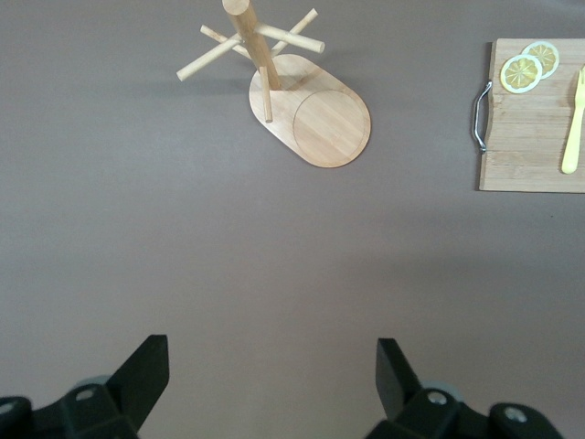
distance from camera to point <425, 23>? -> 57.0 cm.
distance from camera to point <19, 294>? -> 66.5 cm.
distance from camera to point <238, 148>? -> 61.2 cm.
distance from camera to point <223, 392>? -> 67.3 cm.
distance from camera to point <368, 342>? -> 64.6 cm.
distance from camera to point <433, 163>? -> 59.9 cm.
